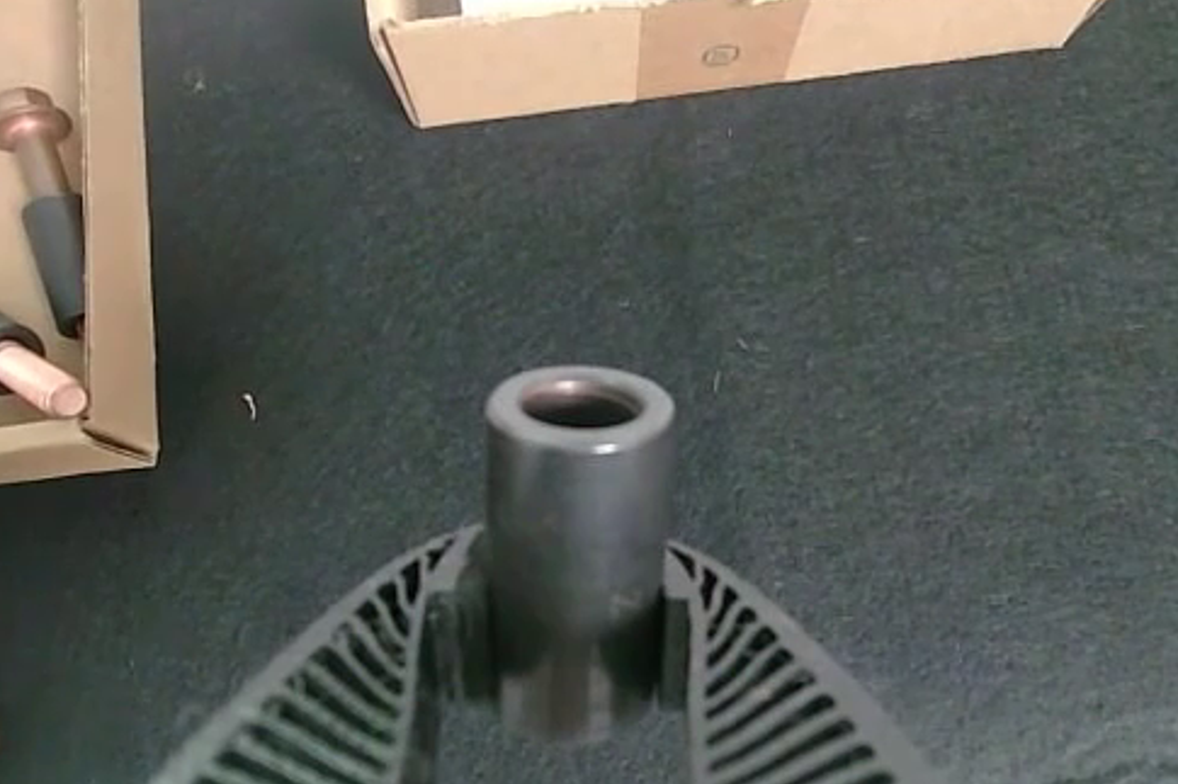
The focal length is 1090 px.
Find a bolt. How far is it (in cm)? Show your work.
Position in the image: (25, 125)
Opposite edges: (29, 88), (29, 190)
Size in pixels = 190 − 88 = 102 px
Physical size ≈ 2.7 cm
Distance from the camera = focal length × physical size ÷ size in pixels = 1090 × 2.7 ÷ 102 = 28.9 cm
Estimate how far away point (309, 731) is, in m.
0.096
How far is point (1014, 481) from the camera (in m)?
0.280
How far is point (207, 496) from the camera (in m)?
0.283
